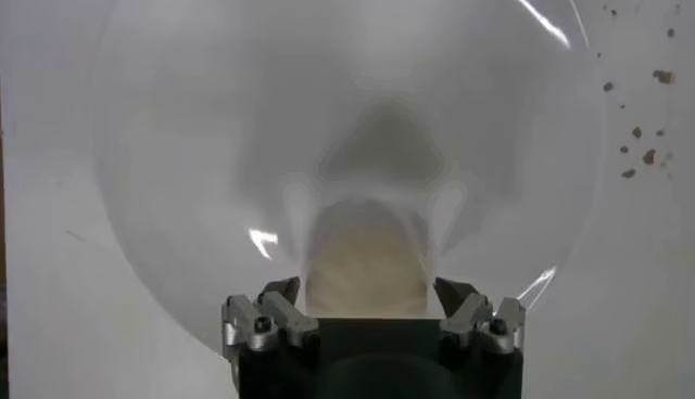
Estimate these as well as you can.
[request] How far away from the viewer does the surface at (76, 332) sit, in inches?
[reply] 9.6 inches
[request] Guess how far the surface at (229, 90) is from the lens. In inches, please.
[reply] 8.9 inches
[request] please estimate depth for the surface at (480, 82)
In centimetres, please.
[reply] 23.4 centimetres
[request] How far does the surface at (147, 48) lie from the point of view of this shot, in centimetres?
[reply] 20.6 centimetres
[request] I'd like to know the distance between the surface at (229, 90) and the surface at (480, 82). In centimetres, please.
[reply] 16.3 centimetres
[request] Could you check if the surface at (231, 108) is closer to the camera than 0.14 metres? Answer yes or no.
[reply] no
